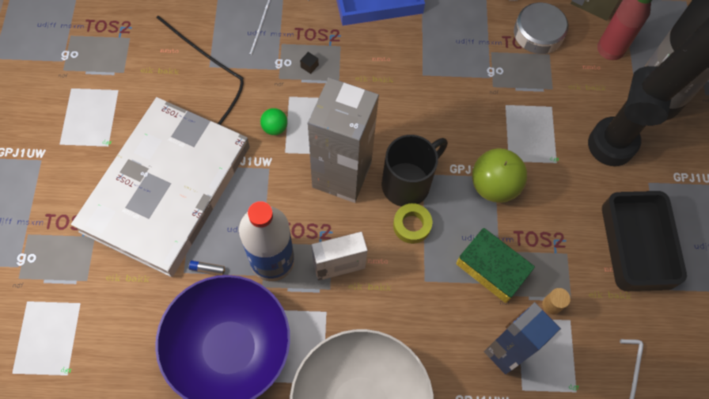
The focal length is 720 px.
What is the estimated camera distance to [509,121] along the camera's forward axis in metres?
1.162

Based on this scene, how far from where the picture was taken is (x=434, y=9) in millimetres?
1242

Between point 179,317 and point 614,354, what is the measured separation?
0.613m

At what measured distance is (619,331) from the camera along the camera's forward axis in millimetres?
1035

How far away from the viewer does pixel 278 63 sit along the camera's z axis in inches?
46.93

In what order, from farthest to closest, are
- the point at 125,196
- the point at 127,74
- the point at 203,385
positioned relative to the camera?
the point at 127,74 → the point at 125,196 → the point at 203,385

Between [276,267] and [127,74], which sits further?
[127,74]

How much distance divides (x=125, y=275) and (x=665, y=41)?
860 millimetres

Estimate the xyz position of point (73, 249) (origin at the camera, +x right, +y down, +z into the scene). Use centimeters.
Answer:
(-41.2, 7.4, 106.1)

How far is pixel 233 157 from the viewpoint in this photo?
1.088 m

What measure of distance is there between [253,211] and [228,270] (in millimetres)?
200

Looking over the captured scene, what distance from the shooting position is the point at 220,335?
101.4 centimetres

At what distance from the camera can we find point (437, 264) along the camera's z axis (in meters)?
1.066

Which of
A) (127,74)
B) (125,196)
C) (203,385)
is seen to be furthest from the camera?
(127,74)

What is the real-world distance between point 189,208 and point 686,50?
2.292 feet

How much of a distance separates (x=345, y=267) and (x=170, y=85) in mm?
426

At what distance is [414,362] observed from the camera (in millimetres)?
968

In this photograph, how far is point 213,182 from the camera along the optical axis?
1.072m

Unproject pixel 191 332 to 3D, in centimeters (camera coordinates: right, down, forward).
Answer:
(-22.7, 18.5, 100.7)

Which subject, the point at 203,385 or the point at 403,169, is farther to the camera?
the point at 403,169

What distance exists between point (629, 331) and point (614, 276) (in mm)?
82

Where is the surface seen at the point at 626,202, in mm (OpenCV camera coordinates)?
(416, 4, 1105)
